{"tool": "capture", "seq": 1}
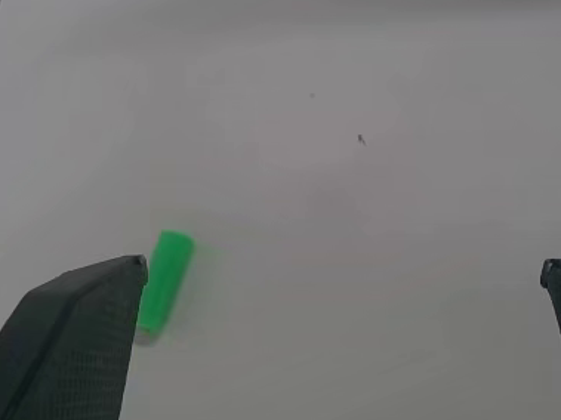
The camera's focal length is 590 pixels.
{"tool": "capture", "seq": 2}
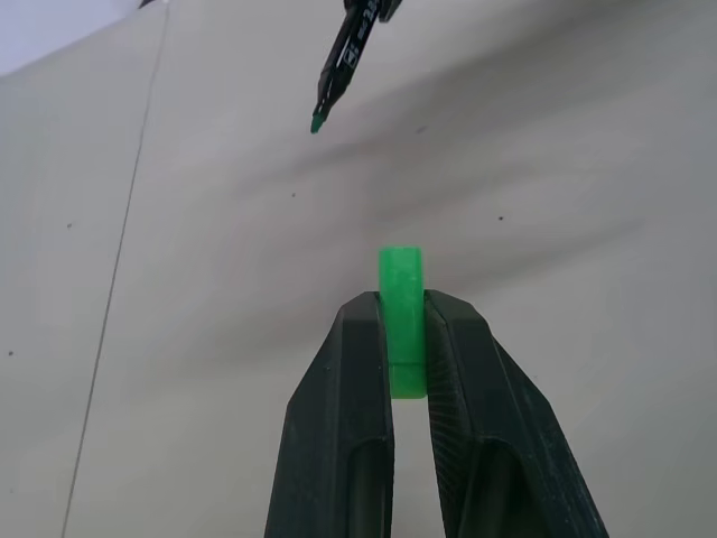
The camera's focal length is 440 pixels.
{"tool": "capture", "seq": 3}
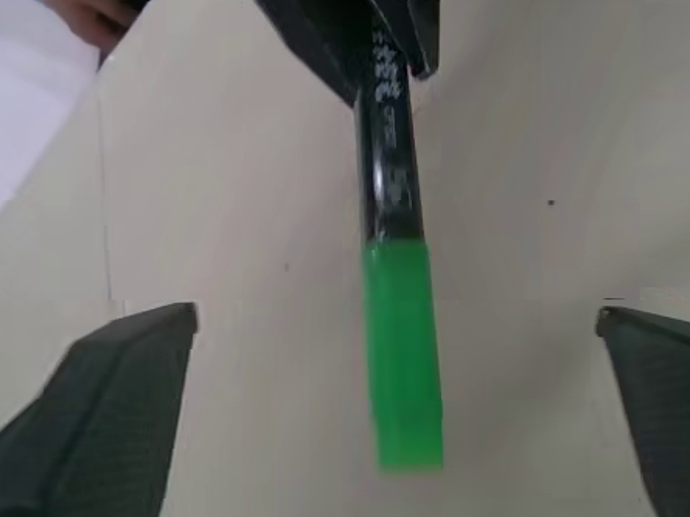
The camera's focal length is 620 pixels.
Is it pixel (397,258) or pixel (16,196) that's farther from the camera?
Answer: pixel (16,196)
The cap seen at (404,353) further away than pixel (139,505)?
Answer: Yep.
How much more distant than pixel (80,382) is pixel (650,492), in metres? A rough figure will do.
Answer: 0.02
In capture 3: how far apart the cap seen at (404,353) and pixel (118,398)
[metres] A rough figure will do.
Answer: 0.05
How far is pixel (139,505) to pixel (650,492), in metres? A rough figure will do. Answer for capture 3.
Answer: 0.07
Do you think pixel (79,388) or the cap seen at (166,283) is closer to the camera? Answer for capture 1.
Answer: pixel (79,388)
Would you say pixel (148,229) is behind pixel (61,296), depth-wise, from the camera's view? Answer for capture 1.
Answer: Yep.
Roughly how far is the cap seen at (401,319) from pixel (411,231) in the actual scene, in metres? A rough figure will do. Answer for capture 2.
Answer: 0.12
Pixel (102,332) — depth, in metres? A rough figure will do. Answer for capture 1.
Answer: 0.08
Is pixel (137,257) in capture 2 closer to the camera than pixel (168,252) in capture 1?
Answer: Nope.
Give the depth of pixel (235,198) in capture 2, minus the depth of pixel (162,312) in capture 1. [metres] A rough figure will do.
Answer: 0.07
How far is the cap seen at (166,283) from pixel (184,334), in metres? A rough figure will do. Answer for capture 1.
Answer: 0.02
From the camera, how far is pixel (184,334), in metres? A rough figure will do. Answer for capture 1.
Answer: 0.18
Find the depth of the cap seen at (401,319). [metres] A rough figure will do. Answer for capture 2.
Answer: 0.09
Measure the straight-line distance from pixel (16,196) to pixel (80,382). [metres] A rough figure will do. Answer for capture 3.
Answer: 0.72
